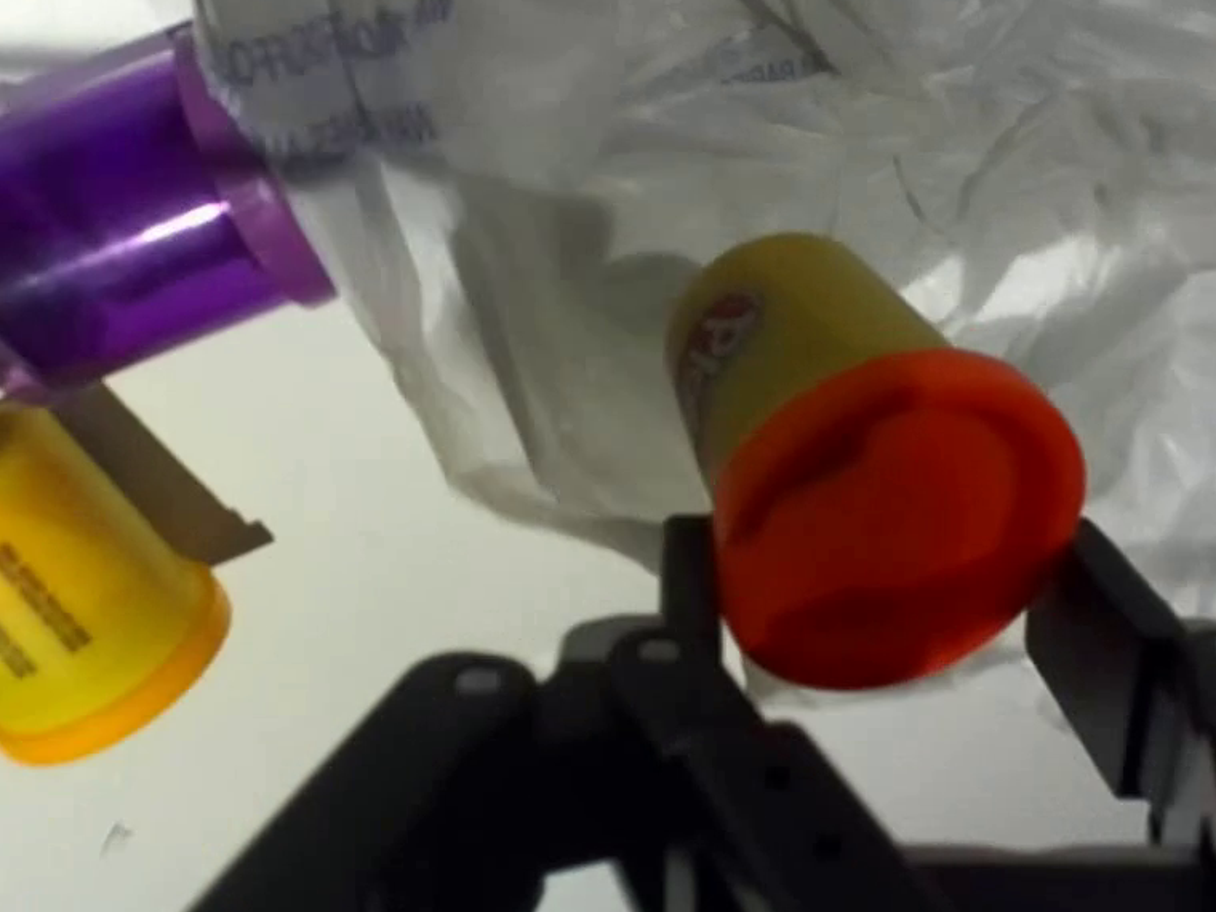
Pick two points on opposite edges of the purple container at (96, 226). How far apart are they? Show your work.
Real size ≈ 4.7 cm
Edges: (40, 82), (146, 357)
Size in the image = √((146 - 40)² + (357 - 82)²) = 295 px
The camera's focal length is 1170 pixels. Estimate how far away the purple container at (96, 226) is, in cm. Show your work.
Depth = focal length · real size / size in the image = 1170 · 4.7 / 295 = 18.6 cm
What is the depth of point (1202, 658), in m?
0.123
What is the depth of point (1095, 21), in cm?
23.7
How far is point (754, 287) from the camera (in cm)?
17.2
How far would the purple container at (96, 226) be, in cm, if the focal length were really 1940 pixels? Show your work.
Depth = focal length · real size / size in the image = 1940 · 4.7 / 295 = 30.9 cm
